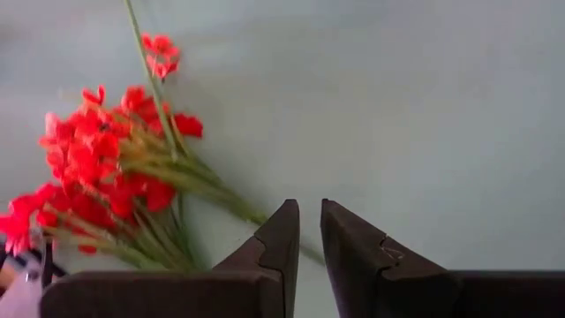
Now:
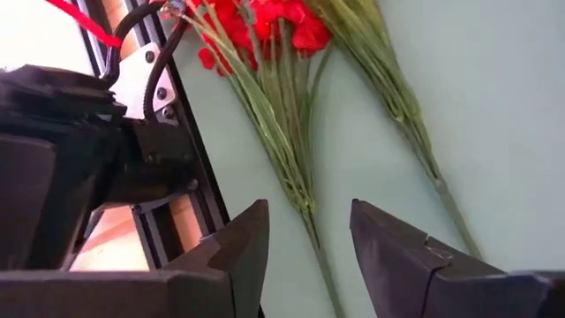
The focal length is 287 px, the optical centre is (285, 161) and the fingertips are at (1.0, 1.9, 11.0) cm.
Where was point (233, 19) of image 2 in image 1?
[94, 213]
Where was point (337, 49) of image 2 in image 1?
[185, 194]
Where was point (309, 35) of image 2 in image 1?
[159, 197]
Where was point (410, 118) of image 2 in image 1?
[254, 219]
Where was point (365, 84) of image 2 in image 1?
[217, 206]
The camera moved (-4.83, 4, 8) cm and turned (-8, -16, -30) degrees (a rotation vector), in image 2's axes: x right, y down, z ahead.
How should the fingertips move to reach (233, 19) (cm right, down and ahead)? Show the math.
Match in image 1: (94, 213)
Lens distortion: small
Without the rotation = (94, 213) rotated by (8, 16, 30) degrees = (199, 99)
Shift in y = 99 - 19 = 80 px
Pixels from centre = 99 - 161 = -62 px
Depth = (focal length * move down - pixels from centre * move ahead) / shift = (287 * 4 - (-62) * 8) / 80 = (1148 - (-496)) / 80 = 1644 / 80 = 20.6 cm
Right of the camera = (x - centre x) * depth / focal length = (233 - 285) * 20.6 / 287 = -3.7 cm
Down from the camera = (y - centre y) * depth / focal length = (19 - 161) * 20.6 / 287 = -10.2 cm
From the fingertips = (right, down, depth) - fingertips = (-3.7, -10.2, 20.6) - (1.0, 1.9, 11.0) = (-4.7, -12.1, 9.6) cm
Is that point where the fingertips would close? no
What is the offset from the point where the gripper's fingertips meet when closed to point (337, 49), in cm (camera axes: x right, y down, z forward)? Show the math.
Match in image 1: (185, 194)
Lens distortion: small
Without the rotation = (185, 194) rotated by (8, 16, 30) degrees = (273, 123)
Shift in y = 123 - 49 = 74 px
Pixels from centre = 123 - 161 = -38 px
Depth = (focal length * move down - pixels from centre * move ahead) / shift = (287 * 4 - (-38) * 8) / 74 = (1148 - (-304)) / 74 = 1452 / 74 = 19.6 cm
Right of the camera = (x - centre x) * depth / focal length = (337 - 285) * 19.6 / 287 = 3.6 cm
Down from the camera = (y - centre y) * depth / focal length = (49 - 161) * 19.6 / 287 = -7.6 cm
From the fingertips = (right, down, depth) - fingertips = (3.6, -7.6, 19.6) - (1.0, 1.9, 11.0) = (2.6, -9.5, 8.6) cm
Is that point where the fingertips would close? no
